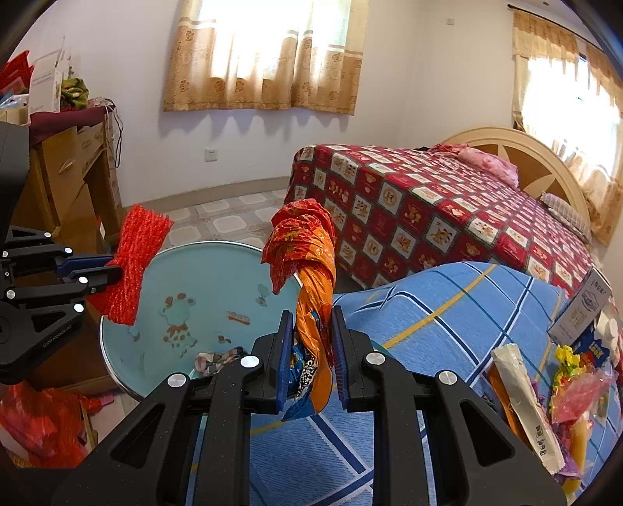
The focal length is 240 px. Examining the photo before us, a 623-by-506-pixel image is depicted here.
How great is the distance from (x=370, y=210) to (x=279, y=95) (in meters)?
1.203

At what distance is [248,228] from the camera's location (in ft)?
4.761

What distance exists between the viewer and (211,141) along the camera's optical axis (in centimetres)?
142.1

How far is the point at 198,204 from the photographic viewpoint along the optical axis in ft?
5.294

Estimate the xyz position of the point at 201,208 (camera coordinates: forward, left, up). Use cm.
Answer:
(156.9, 75.4, 33.1)

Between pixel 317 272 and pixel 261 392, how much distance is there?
2.74 inches

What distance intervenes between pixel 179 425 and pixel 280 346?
0.047m

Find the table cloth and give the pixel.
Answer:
(447,304)

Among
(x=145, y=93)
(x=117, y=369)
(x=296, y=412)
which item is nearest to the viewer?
(x=296, y=412)

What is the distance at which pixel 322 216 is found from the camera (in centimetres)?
14.3

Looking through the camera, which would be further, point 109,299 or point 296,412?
point 109,299

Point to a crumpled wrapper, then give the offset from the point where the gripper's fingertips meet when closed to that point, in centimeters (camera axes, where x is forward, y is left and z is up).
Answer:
(307, 253), offset (-0.6, 0.1, 3.7)

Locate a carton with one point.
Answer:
(584, 307)

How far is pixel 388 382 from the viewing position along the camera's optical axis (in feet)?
0.201

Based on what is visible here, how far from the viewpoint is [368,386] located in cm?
6.5

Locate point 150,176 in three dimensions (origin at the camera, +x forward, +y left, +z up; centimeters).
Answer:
(128.9, 104.6, 52.2)

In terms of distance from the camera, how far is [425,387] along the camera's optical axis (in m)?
0.064

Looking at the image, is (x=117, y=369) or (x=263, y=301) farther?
(x=263, y=301)

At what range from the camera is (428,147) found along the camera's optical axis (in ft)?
7.475

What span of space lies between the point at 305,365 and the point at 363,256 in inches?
31.55
